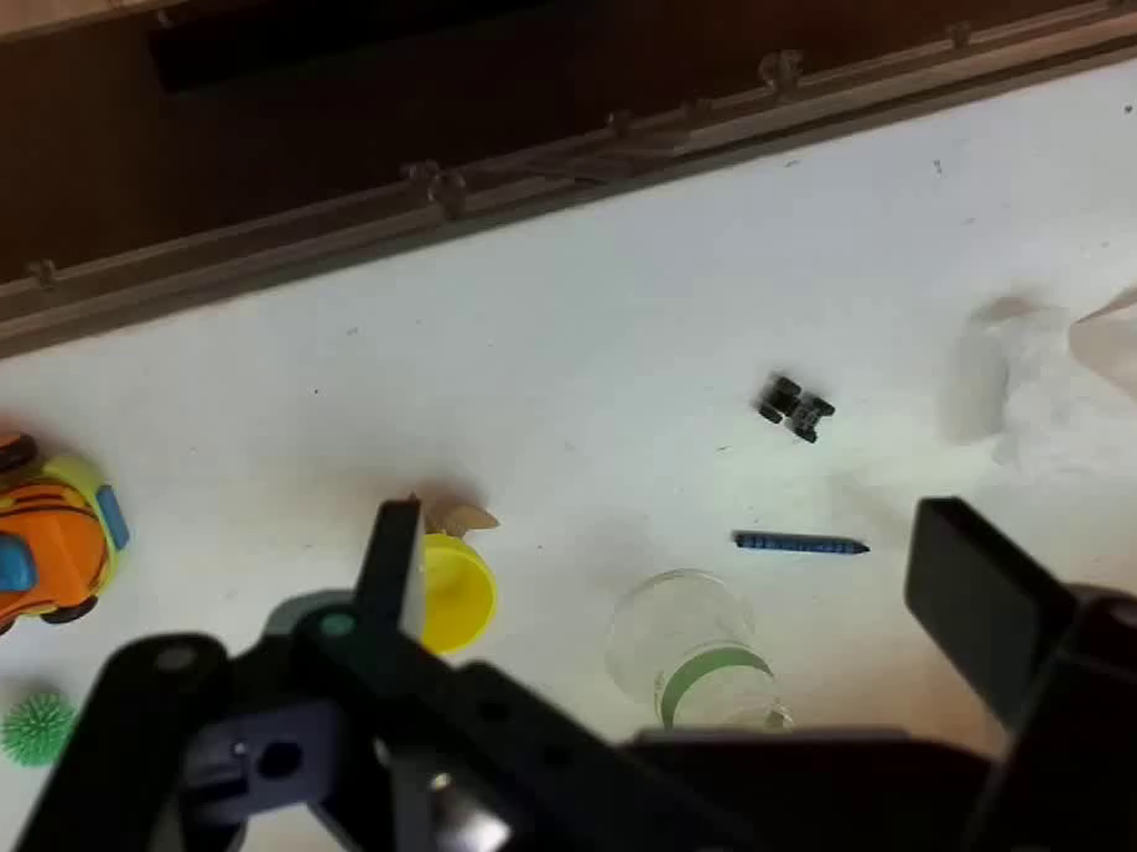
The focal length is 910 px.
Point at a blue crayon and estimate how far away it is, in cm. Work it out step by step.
Position in the image: (751, 538)
Endpoints: (733, 538), (867, 547)
Apparent size = sqrt((867 - 733)**2 + (547 - 538)**2) = 134 px
Real size ~ 8.3 cm
Depth = focal length * real size / apparent size = 910 * 8.3 / 134 = 56.4 cm
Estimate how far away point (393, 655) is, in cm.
10.9
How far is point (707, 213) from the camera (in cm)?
47.5
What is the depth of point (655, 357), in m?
0.495
